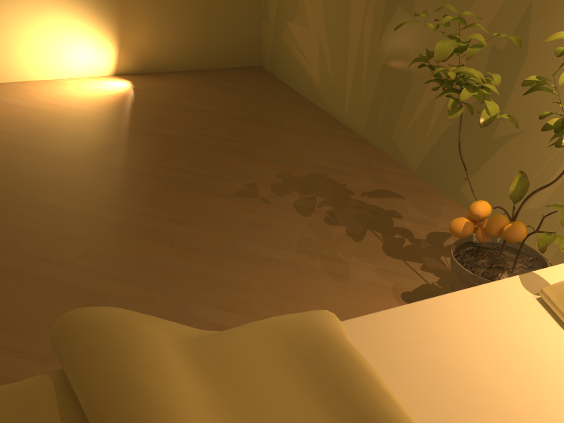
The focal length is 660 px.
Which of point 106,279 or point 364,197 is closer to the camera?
point 106,279

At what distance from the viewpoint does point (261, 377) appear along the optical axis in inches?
41.7

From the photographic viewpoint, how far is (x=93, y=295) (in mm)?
1927

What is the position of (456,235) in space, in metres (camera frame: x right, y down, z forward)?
(0.47, 0.06, 1.76)

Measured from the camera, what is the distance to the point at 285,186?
2.64 metres

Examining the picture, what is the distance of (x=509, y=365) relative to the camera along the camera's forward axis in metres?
1.18

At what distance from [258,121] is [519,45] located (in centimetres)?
166

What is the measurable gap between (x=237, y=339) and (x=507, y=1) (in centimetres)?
165

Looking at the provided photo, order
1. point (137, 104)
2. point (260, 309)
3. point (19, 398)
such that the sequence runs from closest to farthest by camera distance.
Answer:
point (19, 398) < point (260, 309) < point (137, 104)

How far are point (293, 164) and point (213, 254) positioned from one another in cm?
80

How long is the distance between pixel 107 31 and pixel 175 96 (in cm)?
54

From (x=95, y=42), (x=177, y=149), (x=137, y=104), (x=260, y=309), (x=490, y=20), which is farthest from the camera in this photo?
(x=95, y=42)

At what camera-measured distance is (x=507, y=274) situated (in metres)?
1.72

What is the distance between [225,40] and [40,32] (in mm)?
1020

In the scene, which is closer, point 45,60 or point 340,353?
point 340,353

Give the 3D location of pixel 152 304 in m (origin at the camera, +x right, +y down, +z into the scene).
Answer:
(-0.37, 0.27, 1.90)

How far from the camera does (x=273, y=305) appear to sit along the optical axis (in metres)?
1.94

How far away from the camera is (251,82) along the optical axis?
12.5 ft

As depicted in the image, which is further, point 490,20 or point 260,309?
point 490,20

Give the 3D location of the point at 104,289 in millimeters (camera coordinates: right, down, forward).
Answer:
(-520, 231, 1954)

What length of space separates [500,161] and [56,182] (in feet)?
5.41

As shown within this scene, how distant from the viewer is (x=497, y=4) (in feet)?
7.45

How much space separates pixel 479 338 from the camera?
124 centimetres
